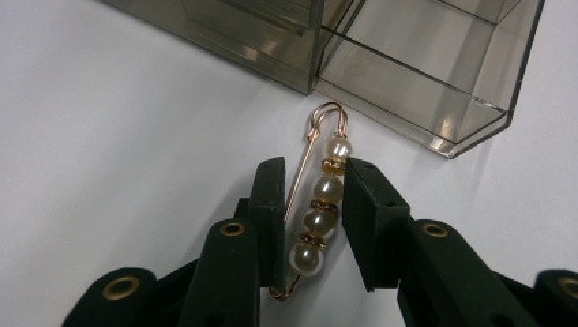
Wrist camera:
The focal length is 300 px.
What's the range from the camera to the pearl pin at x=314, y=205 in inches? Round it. 4 inches.
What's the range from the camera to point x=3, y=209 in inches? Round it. 4 inches.
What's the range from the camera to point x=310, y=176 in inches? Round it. 5 inches.
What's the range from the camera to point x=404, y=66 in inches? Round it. 4 inches.
